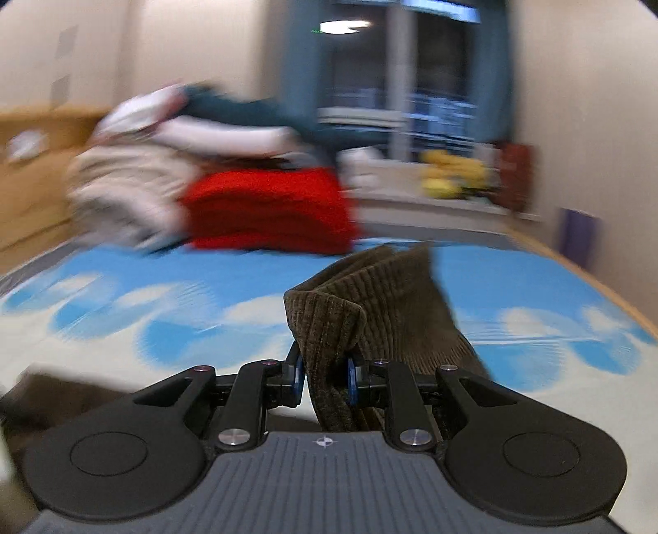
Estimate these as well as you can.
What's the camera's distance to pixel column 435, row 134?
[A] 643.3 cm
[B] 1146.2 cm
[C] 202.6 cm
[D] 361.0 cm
C
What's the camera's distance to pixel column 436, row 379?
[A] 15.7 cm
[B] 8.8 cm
B
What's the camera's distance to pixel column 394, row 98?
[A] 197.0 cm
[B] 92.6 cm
A
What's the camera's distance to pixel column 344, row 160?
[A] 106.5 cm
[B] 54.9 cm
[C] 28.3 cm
A
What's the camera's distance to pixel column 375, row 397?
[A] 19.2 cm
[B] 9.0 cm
B
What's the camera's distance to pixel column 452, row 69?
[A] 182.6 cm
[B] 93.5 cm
A
